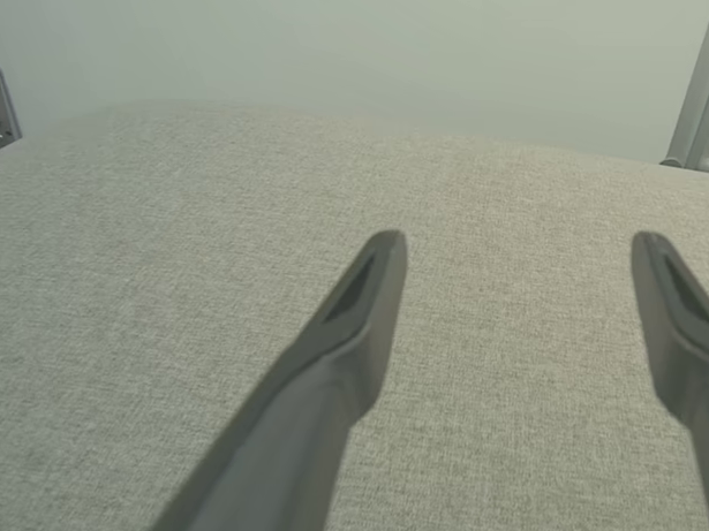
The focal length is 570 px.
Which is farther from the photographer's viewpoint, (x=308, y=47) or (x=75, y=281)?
(x=308, y=47)

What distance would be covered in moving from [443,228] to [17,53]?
2.674ft

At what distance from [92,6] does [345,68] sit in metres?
0.34

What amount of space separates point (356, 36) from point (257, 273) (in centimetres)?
53.4

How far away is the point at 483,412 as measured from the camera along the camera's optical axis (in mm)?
228

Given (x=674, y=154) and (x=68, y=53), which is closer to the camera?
(x=674, y=154)

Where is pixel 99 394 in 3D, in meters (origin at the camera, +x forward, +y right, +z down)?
(0.251, -0.096, 0.049)

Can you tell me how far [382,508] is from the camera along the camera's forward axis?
0.670 feet

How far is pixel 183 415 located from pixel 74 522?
46 mm

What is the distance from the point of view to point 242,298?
28.8 cm

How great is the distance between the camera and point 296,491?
69 mm

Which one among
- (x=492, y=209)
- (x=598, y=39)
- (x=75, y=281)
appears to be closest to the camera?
(x=75, y=281)

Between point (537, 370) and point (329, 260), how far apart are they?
12.3 centimetres

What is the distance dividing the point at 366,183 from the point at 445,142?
10.5cm

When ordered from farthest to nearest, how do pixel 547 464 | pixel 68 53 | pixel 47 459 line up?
pixel 68 53 > pixel 47 459 > pixel 547 464

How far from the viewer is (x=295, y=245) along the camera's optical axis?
318mm

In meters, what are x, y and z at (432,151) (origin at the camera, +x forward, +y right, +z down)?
(0.420, 0.058, -0.086)

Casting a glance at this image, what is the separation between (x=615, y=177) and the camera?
0.39m

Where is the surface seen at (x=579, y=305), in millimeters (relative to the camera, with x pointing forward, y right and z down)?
(270, 112, 21)

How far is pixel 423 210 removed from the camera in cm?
34.3

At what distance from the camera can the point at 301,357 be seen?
8.0 cm

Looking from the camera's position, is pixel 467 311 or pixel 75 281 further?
pixel 75 281

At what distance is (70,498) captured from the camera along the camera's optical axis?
8.64 inches
